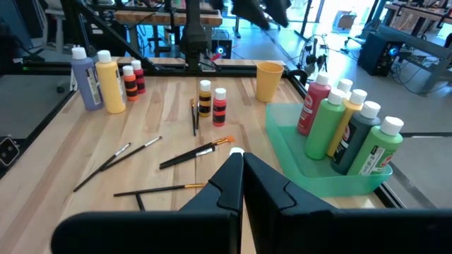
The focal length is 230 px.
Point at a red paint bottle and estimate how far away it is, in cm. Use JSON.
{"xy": [219, 116], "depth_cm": 57.9}
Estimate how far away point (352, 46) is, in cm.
388.4
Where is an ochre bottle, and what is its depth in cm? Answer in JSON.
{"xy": [205, 84], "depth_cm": 58.4}
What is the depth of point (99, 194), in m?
0.405
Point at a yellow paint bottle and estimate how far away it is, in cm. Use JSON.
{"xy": [354, 103], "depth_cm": 44.7}
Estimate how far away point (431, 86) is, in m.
2.649
